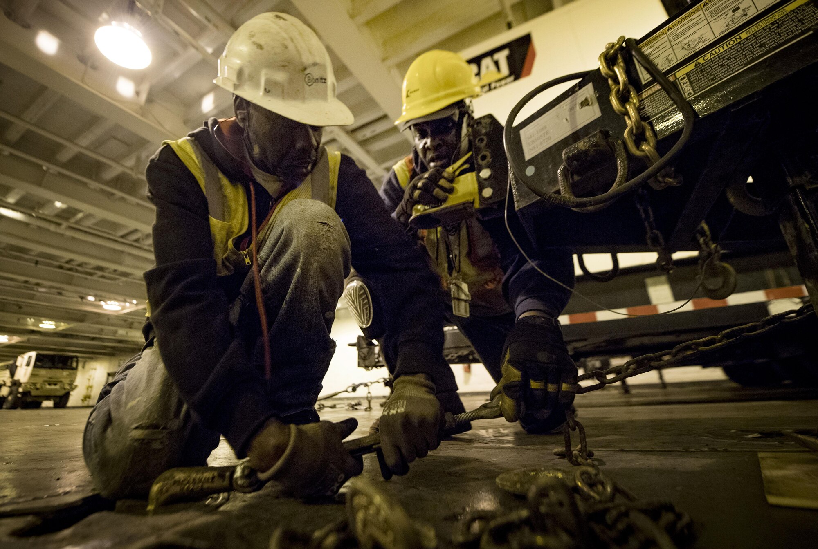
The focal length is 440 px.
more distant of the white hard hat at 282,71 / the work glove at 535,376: the white hard hat
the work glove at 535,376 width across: 0.12 m
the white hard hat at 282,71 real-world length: 0.29 m
